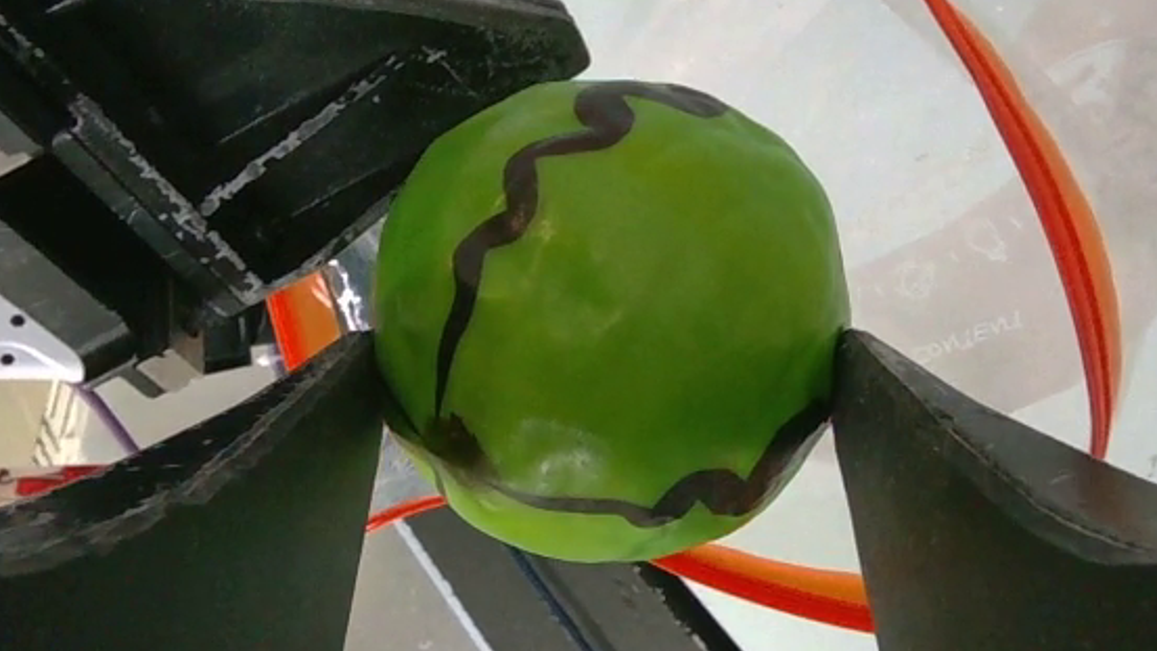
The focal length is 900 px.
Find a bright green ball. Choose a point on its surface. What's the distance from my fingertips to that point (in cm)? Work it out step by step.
Where the fingertips would meet: pixel (610, 348), depth ~ 14.9 cm
Bright green ball: pixel (609, 302), depth ~ 12.0 cm
Ahead = object depth - fingertip depth = 12.0 - 14.9 = -2.9 cm
Right of the fingertips ~ 0.0 cm
Down from the fingertips ~ -0.9 cm
Distance = sqrt(ahead**2 + right**2 + down**2) = sqrt((-2.9)**2 + 0.0**2 + (-0.9)**2) = 3.0 cm
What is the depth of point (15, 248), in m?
0.14
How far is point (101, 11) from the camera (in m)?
0.14
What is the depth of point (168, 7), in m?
0.14
